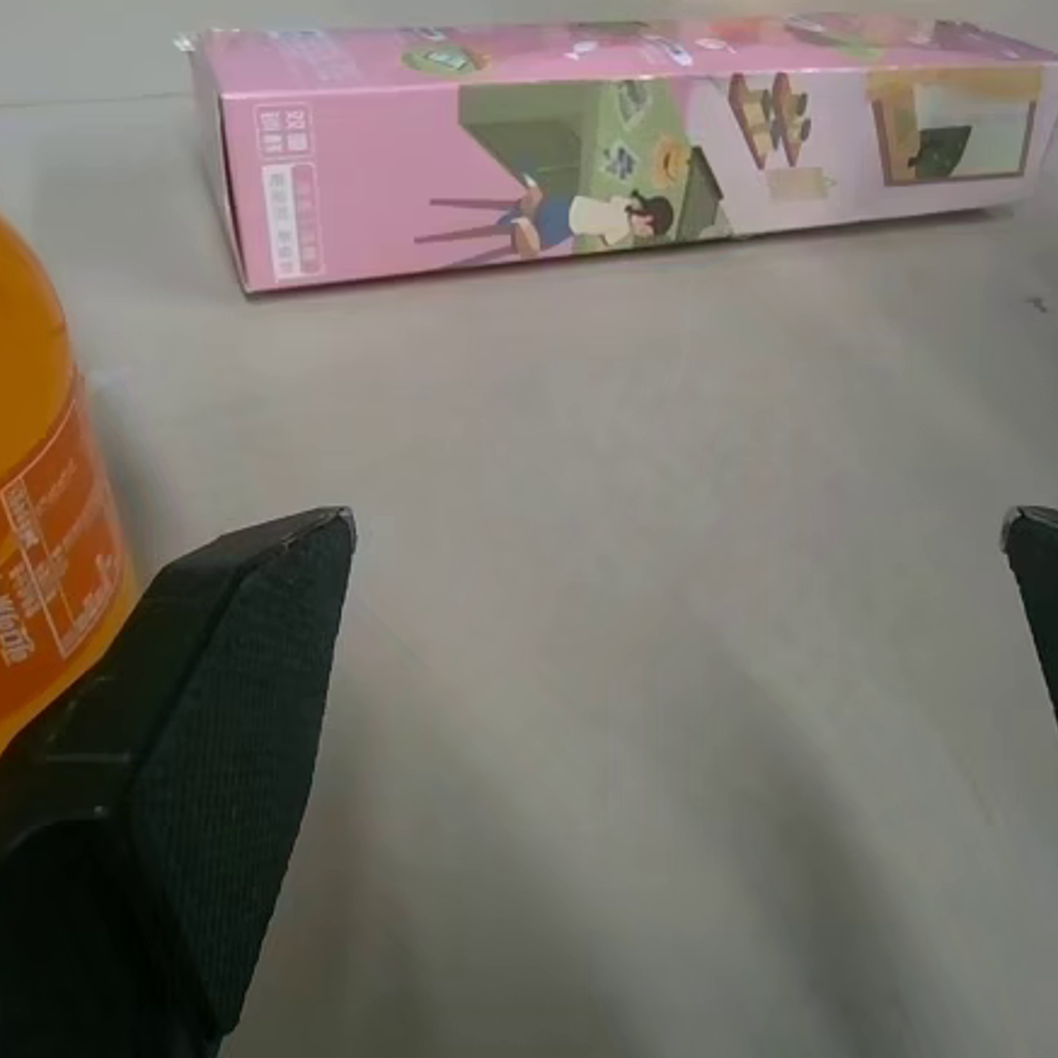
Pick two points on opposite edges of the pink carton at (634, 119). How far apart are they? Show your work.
Actual size ~ 6.0 cm
Endpoints: (631, 24), (638, 246)
Size in pixels = sqrt((638 - 631)**2 + (246 - 24)**2) = 222 px
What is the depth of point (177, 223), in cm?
25.5
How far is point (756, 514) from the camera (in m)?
0.20
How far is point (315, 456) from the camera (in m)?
0.19
